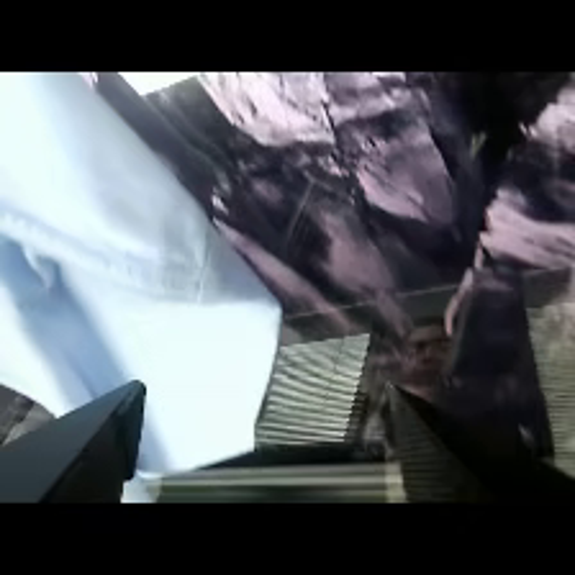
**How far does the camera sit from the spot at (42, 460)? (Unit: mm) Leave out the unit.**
113

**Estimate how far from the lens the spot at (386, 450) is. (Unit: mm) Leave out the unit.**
294

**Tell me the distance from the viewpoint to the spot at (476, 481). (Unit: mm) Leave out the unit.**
112

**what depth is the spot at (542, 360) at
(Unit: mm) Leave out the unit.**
228

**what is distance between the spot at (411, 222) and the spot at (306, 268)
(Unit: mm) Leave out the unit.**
46

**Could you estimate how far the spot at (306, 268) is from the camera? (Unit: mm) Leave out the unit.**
236

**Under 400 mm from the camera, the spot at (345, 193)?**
yep

